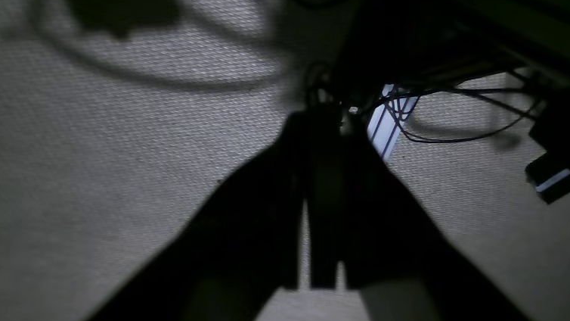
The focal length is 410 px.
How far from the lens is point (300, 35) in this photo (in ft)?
1.362

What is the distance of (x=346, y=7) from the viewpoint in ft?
1.319

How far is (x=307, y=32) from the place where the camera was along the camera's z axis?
0.414 m

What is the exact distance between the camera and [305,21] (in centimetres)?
40.9

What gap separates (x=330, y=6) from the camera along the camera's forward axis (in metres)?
0.402
